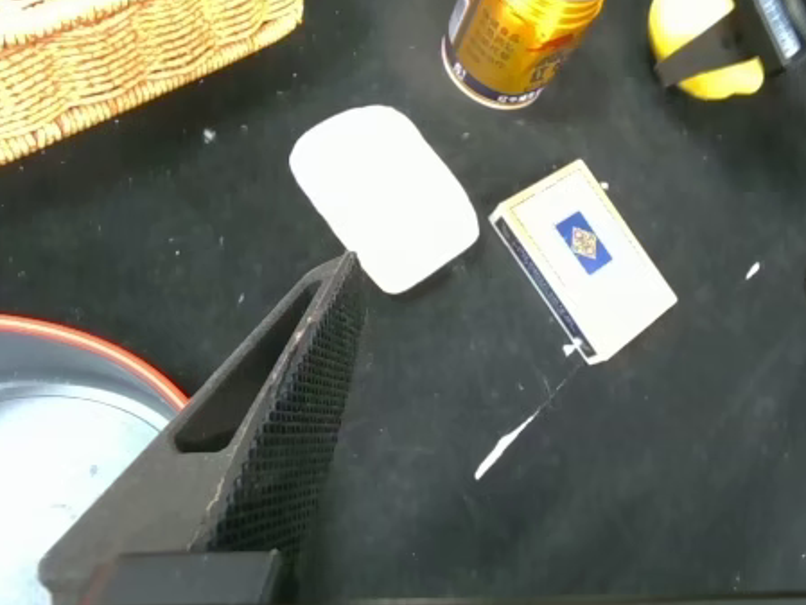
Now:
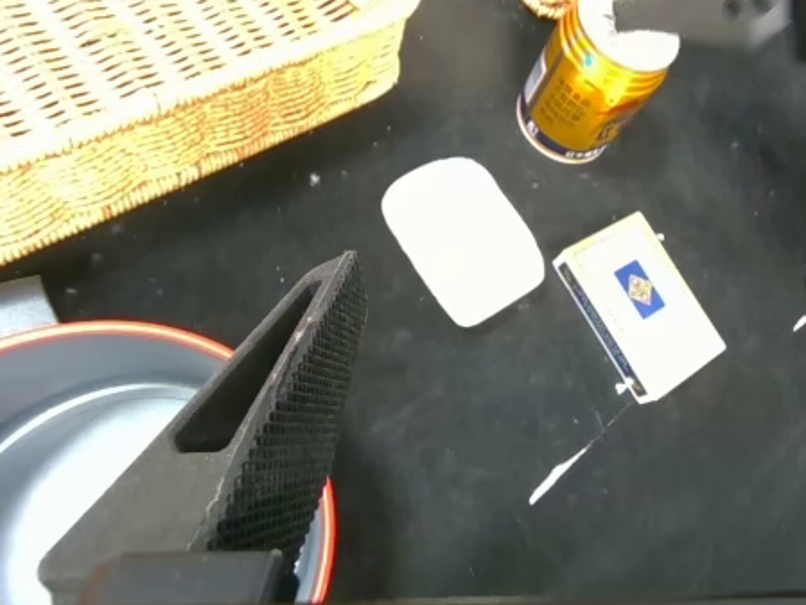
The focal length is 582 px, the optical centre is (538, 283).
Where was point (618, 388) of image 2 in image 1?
[566, 350]
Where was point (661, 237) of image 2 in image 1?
[605, 186]
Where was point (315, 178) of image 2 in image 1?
[209, 134]
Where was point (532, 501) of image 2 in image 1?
[477, 476]
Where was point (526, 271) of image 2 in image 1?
[460, 230]
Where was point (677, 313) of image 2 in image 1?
[625, 266]
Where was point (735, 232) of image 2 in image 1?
[683, 178]
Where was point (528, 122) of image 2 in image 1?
[455, 64]
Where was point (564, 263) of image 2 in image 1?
[501, 218]
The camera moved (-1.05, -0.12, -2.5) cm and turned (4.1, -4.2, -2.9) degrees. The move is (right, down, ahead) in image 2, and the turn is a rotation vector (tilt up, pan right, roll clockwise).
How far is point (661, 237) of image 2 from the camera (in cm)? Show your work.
Same point in image 1: (605, 186)
Lens distortion: small
Without the rotation = (605, 186) rotated by (-4.1, 4.2, 2.9) degrees = (652, 232)
Parallax in x = 652 - 661 = -9 px, too small to triangulate
Depth ≈ 36.8 cm
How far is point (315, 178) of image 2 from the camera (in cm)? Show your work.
Same point in image 1: (209, 134)
Lens distortion: small
Without the rotation = (209, 134) rotated by (-4.1, 4.2, 2.9) degrees = (274, 168)
Parallax in x = 274 - 315 = -41 px
Pixels from centre = 274 - 538 = -264 px
Depth = (focal length · move right - pixels from centre · move ahead) / parallax = (582 · (-1.05) - (-264) · (-2.5)) / (-41) = (-611.1 - 660) / (-41) = -1271.1 / (-41) = 31.0 cm
